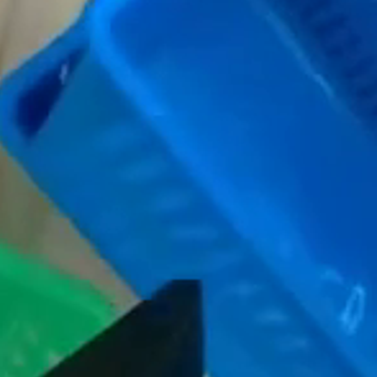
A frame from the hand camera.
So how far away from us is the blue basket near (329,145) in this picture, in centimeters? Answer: About 25.7 cm
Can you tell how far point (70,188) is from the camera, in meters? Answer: About 0.187 m
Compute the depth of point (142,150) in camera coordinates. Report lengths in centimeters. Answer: About 15.9 cm
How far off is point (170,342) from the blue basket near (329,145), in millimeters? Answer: About 181 mm
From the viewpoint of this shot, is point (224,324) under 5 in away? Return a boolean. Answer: False
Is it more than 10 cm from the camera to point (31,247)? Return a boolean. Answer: True
